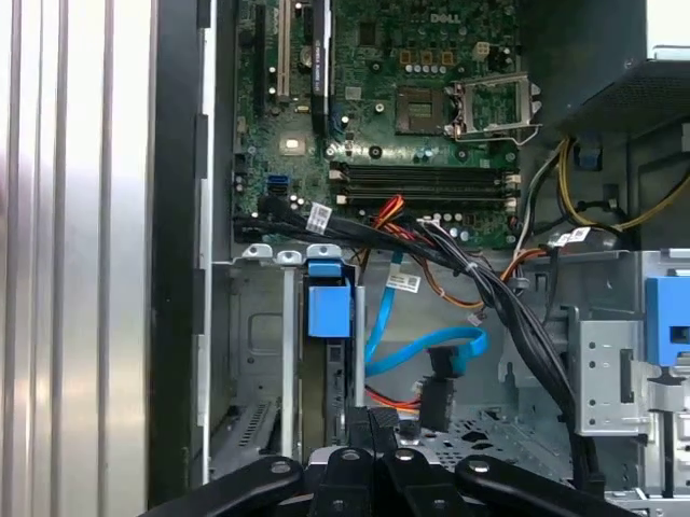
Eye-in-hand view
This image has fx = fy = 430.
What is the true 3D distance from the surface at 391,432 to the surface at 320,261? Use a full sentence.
In the real scene, the surface at 391,432 and the surface at 320,261 are separated by 10.6 centimetres, point to point.

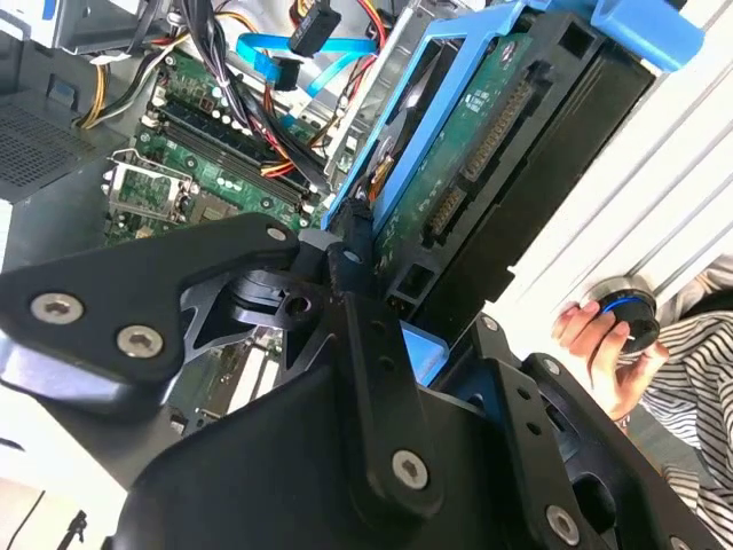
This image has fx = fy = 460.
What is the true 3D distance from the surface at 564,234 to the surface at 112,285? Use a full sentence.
In the real scene, the surface at 564,234 and the surface at 112,285 are separated by 45.0 centimetres, point to point.

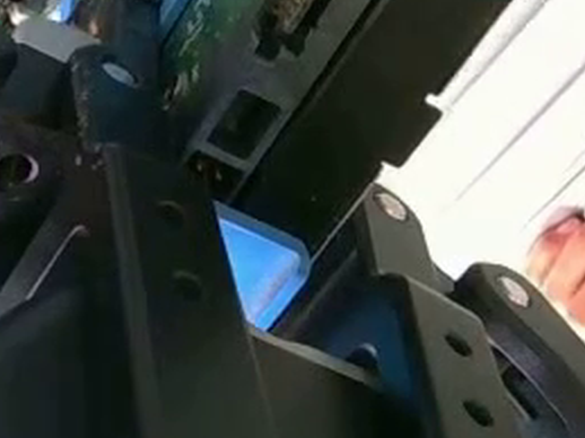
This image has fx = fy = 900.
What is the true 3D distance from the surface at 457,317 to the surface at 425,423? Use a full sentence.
In the real scene, the surface at 457,317 and the surface at 425,423 are separated by 2.0 centimetres, point to point.

